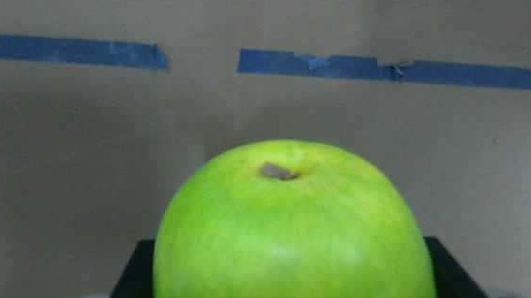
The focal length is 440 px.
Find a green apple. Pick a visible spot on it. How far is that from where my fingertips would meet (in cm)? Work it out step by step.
Where the fingertips would meet: pixel (285, 250), depth ≈ 16.0 cm
Green apple: pixel (287, 229), depth ≈ 13.1 cm
Forward = object depth - fingertip depth = 13.1 - 16.0 = -2.9 cm
Right of the fingertips ≈ -0.1 cm
Down from the fingertips ≈ -1.7 cm
Straight-line distance = √(forward² + right² + down²) = √((-2.9)² + (-0.1)² + (-1.7)²) = 3.4 cm
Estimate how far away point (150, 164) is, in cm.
18.5
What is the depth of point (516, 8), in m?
0.188
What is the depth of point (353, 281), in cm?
12.4
